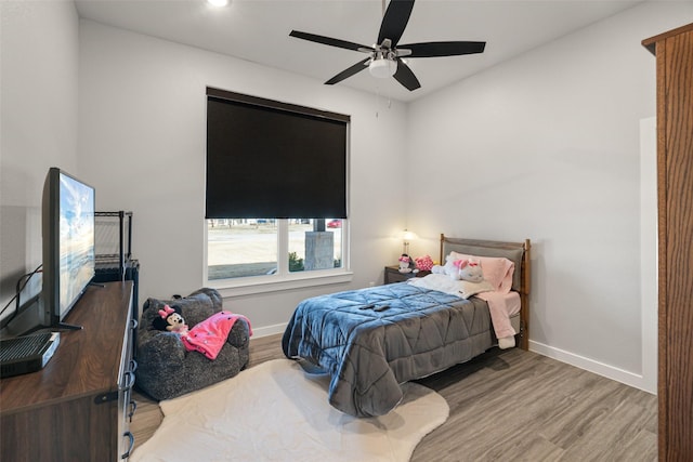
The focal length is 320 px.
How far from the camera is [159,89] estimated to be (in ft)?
10.0

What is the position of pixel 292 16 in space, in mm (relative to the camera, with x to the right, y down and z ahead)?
(-458, -1833, 2736)

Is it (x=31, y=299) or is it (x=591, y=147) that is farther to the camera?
(x=591, y=147)

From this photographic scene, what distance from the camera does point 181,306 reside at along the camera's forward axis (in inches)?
112

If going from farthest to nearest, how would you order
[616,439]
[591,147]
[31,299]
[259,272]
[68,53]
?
1. [259,272]
2. [591,147]
3. [68,53]
4. [616,439]
5. [31,299]

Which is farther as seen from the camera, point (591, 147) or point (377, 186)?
point (377, 186)

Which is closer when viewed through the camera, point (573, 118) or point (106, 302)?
point (106, 302)

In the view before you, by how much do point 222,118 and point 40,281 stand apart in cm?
230

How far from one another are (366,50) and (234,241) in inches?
96.2

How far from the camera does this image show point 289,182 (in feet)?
12.5

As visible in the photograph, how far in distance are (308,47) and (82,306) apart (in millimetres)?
2900

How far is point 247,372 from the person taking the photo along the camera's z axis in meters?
2.72

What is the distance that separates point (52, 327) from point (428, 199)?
4.03 meters

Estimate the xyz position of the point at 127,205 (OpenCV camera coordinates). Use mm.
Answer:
(-2004, -238, 2926)

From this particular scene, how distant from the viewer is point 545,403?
2.35 meters

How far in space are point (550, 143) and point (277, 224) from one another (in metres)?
3.02

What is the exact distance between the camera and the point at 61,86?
6.98ft

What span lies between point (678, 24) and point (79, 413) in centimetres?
406

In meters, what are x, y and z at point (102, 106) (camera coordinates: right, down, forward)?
(-2.16, -1.10, 2.83)

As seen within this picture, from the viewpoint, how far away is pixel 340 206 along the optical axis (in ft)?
13.9

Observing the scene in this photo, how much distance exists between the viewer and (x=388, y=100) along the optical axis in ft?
14.9

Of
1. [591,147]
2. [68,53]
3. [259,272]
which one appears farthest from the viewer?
[259,272]

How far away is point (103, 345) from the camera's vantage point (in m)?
1.11
